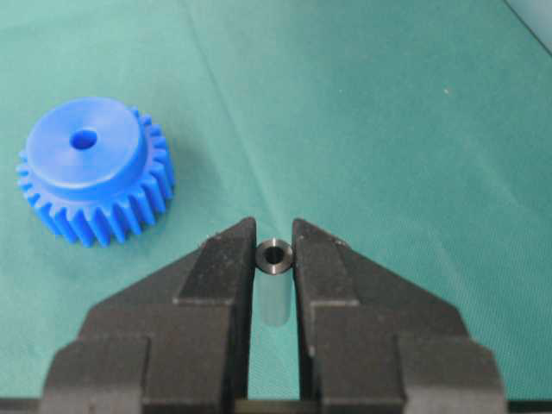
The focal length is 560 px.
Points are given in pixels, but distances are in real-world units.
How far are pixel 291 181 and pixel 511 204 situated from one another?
0.408ft

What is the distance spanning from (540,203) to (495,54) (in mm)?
118

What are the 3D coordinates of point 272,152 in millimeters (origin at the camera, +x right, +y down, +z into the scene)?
(0, -38, 335)

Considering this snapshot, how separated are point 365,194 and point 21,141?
20.9 cm

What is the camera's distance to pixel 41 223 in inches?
12.27

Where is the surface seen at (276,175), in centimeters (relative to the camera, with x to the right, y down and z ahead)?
(0.2, -2.3, 32.6)

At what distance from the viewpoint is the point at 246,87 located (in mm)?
362

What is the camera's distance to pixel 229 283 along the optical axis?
10.5cm

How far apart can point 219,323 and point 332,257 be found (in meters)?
0.036

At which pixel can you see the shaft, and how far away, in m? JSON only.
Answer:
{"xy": [276, 255], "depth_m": 0.156}

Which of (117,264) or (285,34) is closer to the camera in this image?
(117,264)

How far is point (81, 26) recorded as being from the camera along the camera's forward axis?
39.4cm

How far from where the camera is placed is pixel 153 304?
93mm

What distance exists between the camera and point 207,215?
1.027 ft

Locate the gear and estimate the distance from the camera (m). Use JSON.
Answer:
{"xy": [94, 171], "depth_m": 0.276}

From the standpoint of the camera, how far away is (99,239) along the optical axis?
0.297m

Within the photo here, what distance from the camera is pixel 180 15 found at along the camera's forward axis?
39.8 cm

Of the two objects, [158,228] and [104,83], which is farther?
[104,83]
